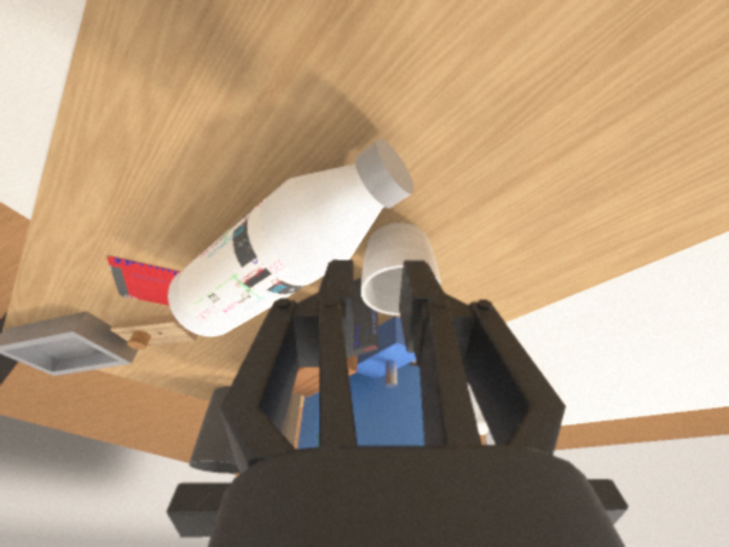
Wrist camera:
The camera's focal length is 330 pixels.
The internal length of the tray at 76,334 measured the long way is 95 mm.
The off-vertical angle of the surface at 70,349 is 89°.
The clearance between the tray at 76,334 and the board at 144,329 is 8 mm.
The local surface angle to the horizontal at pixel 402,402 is 90°.
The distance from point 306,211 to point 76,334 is 279 mm.
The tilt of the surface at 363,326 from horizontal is 90°.
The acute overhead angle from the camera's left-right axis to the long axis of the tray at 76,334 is 18°.
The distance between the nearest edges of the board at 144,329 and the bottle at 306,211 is 83 mm.
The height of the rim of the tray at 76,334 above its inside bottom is 14 mm.
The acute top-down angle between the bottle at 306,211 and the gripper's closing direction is 42°.
